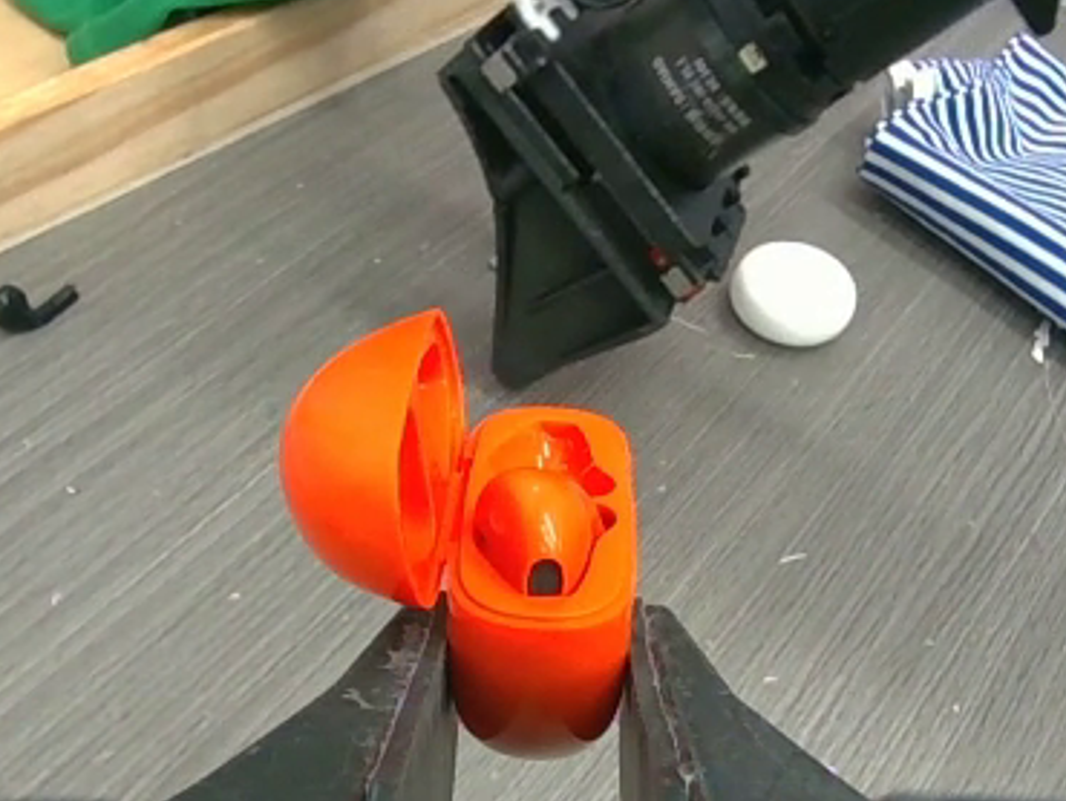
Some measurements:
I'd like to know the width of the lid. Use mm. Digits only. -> 21
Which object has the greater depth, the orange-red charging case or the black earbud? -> black earbud
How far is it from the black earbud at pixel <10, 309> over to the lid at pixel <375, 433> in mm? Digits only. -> 341
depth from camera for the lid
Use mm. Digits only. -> 115
